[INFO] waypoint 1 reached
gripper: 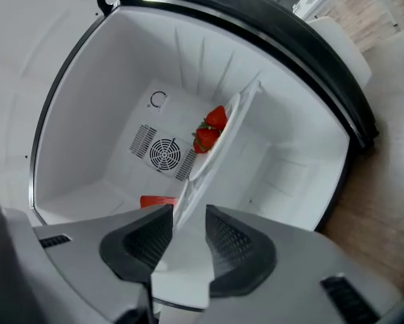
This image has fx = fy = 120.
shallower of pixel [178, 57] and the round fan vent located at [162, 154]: pixel [178, 57]
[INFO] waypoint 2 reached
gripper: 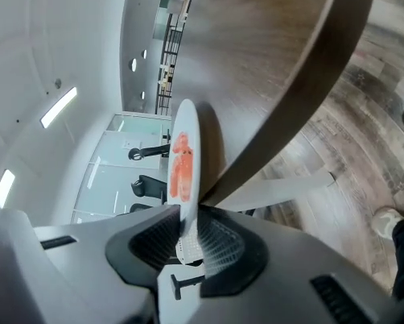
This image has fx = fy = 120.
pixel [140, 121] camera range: 3605 millimetres
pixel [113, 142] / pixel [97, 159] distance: 662 millimetres
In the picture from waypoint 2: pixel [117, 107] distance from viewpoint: 3167 millimetres
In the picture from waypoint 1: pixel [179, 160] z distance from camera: 317 millimetres
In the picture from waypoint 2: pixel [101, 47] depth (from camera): 1638 millimetres
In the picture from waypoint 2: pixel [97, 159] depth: 2375 millimetres
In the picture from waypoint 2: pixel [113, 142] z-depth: 2790 millimetres
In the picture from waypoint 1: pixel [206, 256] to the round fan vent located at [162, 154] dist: 299 millimetres
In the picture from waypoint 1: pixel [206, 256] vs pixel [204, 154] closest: pixel [204, 154]
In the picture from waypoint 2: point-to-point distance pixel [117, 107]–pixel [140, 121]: 925 millimetres
